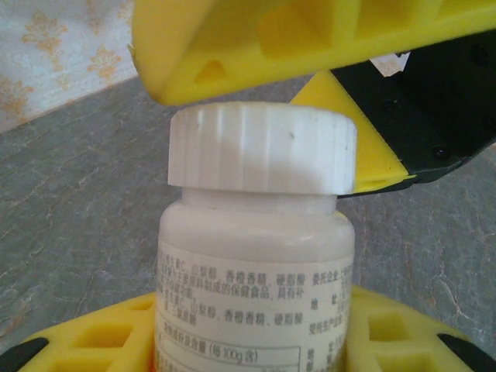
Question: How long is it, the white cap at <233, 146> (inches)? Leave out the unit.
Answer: 1.7

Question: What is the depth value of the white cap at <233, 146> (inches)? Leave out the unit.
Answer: 2.3

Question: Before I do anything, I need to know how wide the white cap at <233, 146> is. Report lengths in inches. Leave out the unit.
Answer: 0.7

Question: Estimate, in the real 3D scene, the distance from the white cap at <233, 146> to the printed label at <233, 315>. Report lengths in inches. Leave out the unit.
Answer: 1.3

